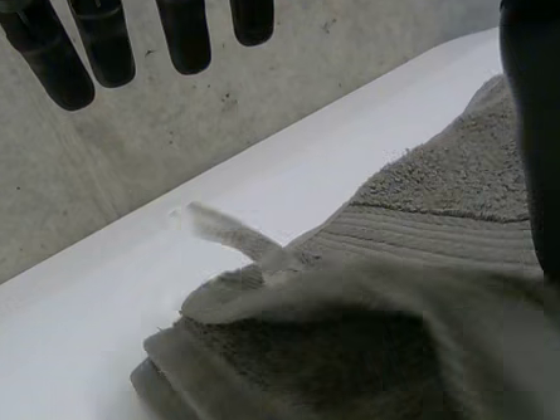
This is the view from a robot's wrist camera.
[request] Say which is more distant from the camera: point x=240, y=58 or point x=366, y=125.
[reply] point x=240, y=58
[request] Please compare point x=408, y=52 and point x=159, y=96 and say which is nearer to the camera.
[reply] point x=159, y=96
[request] From where this photo was taken, how far away is point x=355, y=113 (cm)?
[reply] 62.0
[request] Find the distance between point x=263, y=76 and point x=408, y=52. (in cm)
[reply] 29.0
